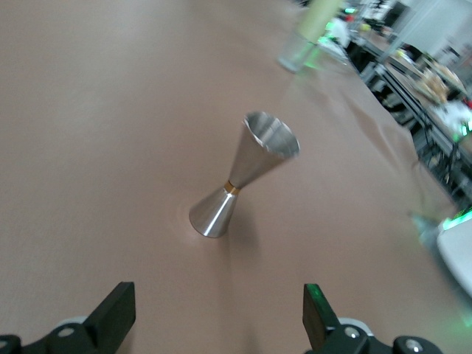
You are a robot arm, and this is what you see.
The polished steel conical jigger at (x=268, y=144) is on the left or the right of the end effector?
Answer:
right
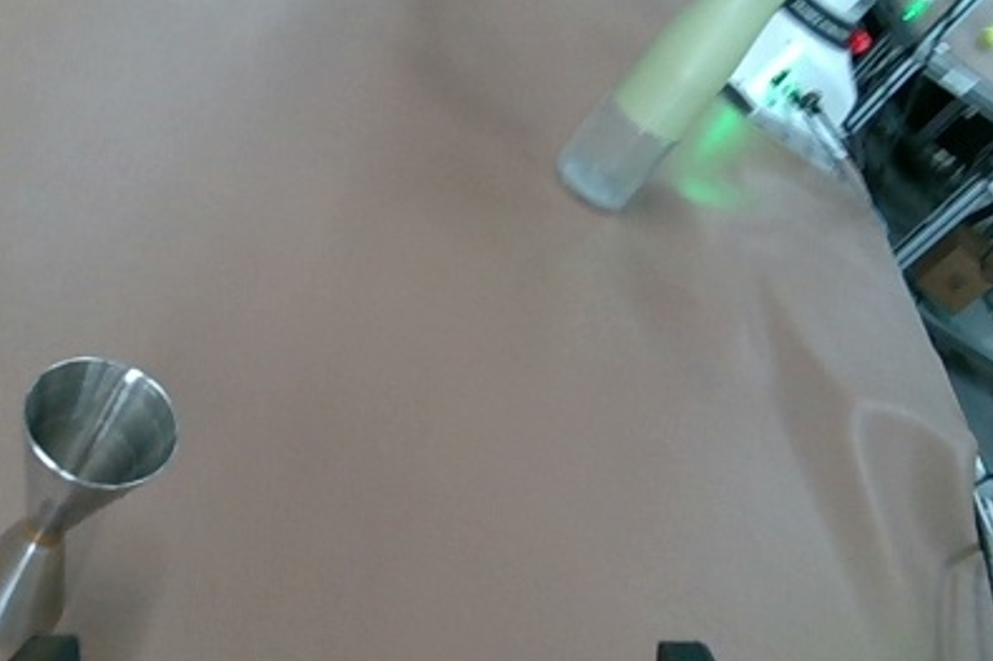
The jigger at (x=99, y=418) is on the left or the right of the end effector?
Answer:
left
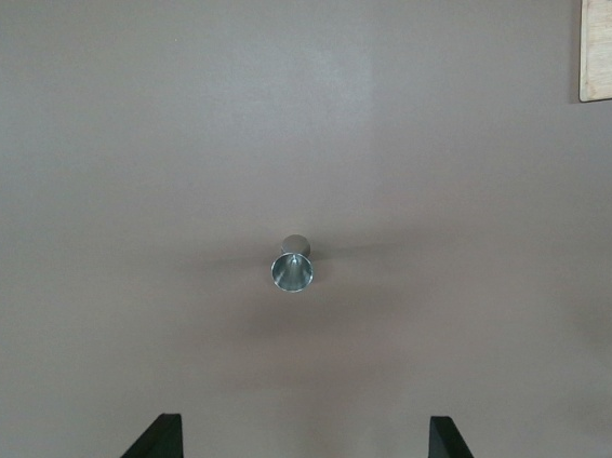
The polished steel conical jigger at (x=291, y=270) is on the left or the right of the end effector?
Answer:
left
